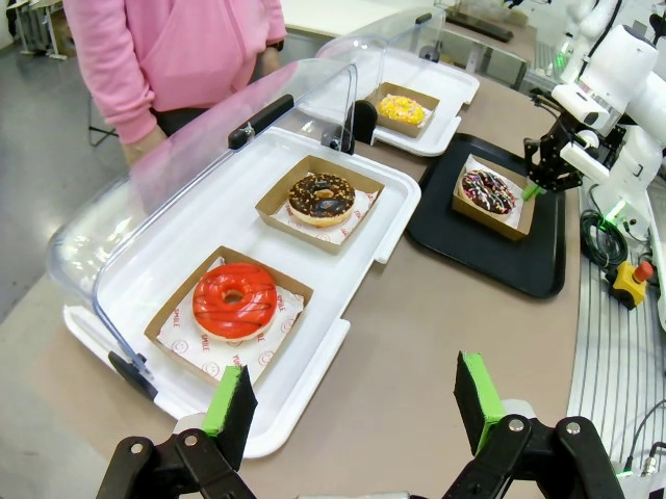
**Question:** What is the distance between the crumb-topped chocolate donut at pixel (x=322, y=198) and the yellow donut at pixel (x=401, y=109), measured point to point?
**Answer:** around 12.0 inches

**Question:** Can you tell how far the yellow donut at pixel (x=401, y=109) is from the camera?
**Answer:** around 27.3 inches

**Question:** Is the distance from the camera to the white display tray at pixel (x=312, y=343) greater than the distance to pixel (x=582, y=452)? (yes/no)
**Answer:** yes

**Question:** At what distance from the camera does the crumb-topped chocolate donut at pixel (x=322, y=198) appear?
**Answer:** around 20.7 inches

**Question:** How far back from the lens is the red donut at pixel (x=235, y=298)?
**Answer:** around 16.0 inches

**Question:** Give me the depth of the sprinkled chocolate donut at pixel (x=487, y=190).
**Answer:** around 22.4 inches

